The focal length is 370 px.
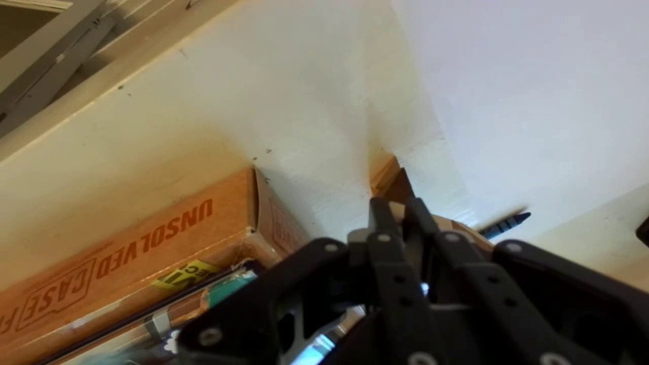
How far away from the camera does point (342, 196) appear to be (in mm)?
249

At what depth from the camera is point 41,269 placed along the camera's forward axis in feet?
0.776

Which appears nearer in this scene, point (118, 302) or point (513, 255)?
point (513, 255)

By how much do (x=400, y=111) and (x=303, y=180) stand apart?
71 mm

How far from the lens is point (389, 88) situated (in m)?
0.205

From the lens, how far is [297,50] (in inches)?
7.15

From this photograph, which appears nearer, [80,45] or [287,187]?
[287,187]

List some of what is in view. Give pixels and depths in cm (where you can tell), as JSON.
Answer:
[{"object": "dark blue crayon", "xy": [505, 226], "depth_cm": 29.9}, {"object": "darker brown blocks", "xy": [392, 185]}, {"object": "light brown block", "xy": [397, 210]}]

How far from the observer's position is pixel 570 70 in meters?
0.220

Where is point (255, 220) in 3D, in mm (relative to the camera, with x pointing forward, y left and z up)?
(185, 36, -18)

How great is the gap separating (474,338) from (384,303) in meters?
0.022

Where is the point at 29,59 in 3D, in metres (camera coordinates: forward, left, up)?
(0.652, 0.522, 0.218)

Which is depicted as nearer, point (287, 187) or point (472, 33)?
point (472, 33)

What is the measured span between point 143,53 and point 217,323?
0.157m

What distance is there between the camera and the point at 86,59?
2.645 ft

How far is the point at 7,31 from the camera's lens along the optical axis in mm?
1014

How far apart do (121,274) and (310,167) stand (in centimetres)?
11.8

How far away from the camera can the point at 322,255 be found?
0.377 feet
